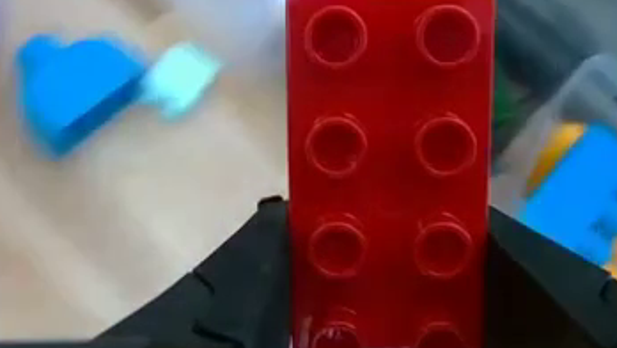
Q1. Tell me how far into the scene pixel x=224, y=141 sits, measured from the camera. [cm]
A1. 37.3

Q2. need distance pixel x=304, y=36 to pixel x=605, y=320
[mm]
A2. 54

